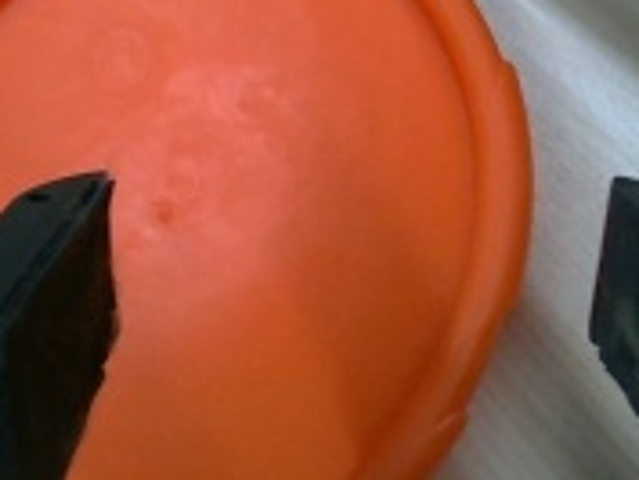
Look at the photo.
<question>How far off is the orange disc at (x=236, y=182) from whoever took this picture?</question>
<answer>Somewhere near 0.152 m.</answer>
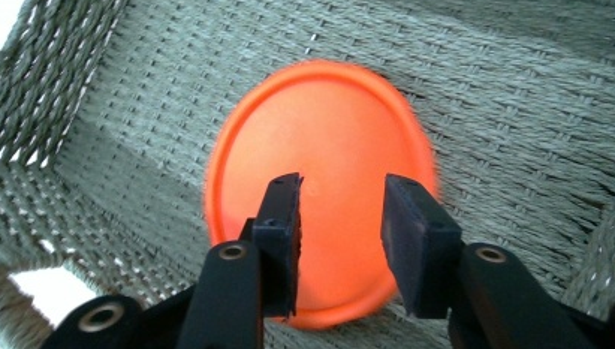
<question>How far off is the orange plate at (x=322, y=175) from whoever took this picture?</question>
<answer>Somewhere near 0.189 m.</answer>
